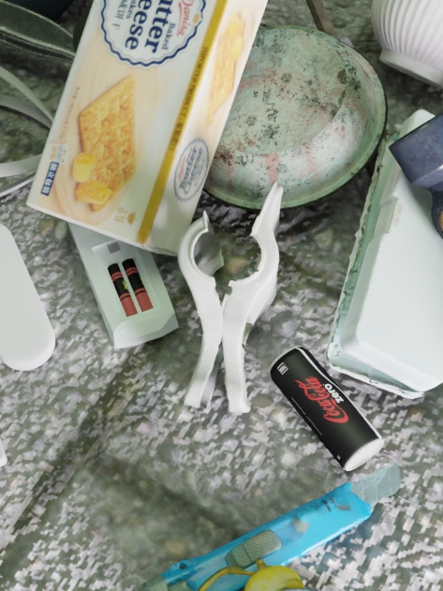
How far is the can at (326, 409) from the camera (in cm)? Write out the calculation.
Edge pixels: (282, 354), (367, 460)
True span ≈ 8.8 cm
Apparent span = √((367 - 282)² + (460 - 354)²) = 136 px
Focal length ≈ 860 px
Distance from the camera = focal length × true span / apparent span = 860 × 8.8 / 136 = 55.6 cm
